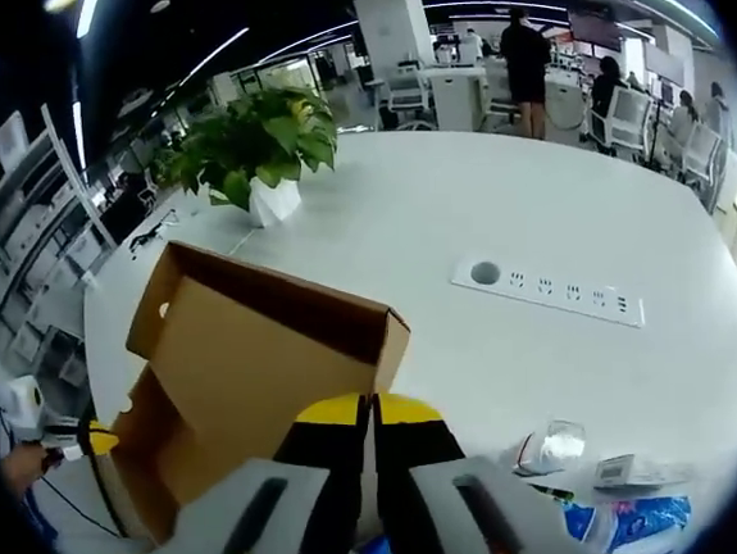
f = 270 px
Would you say the power strip at (547, 294) is behind the lid at (253, 345), depth-wise, from the camera's view? (Y/N)
Answer: Y.
When you look at this photo, can you tell me which of the two, the potted plant at (255, 140) or the spot at (435, 107), is positioned farther away from the camera that took it? Answer in a sentence.
Answer: The spot at (435, 107) is further away.
Can you estimate how far the potted plant at (255, 140) is from the spot at (594, 237)? Answer in a sentence.
Answer: That's roughly 24.0 in.
